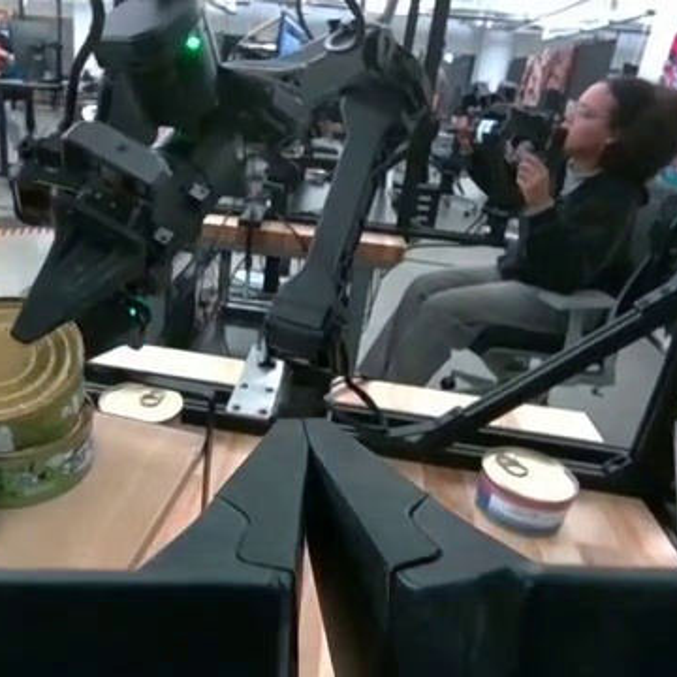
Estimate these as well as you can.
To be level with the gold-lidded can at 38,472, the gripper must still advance 17 cm.
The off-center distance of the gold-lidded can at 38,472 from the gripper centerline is 12 cm left.
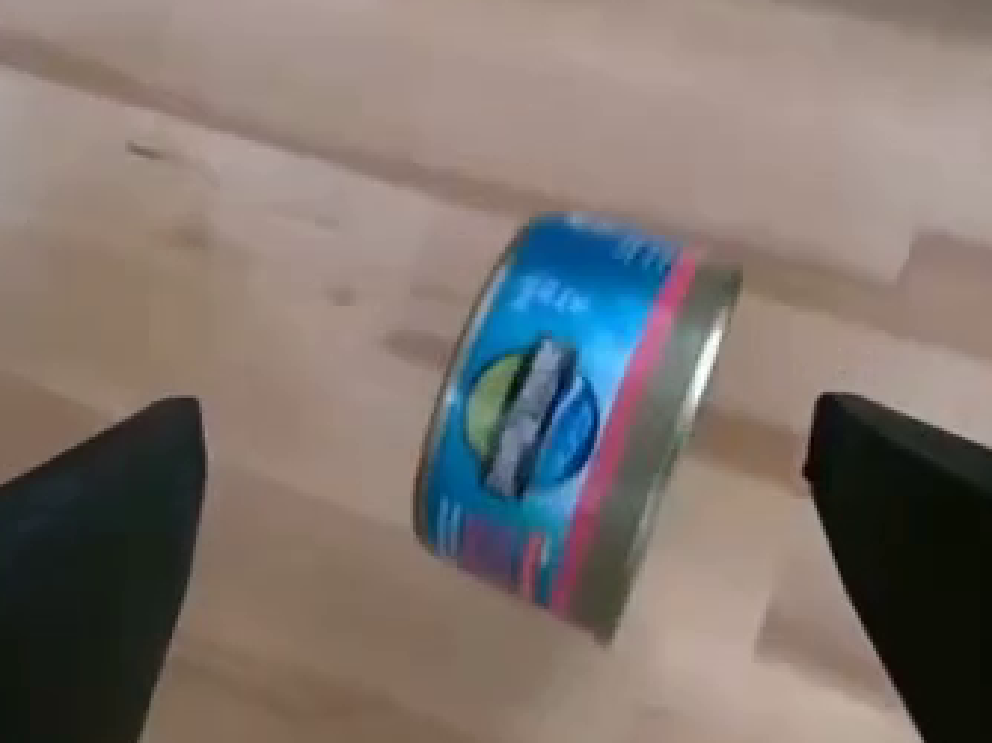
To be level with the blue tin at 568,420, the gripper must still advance 5 cm.
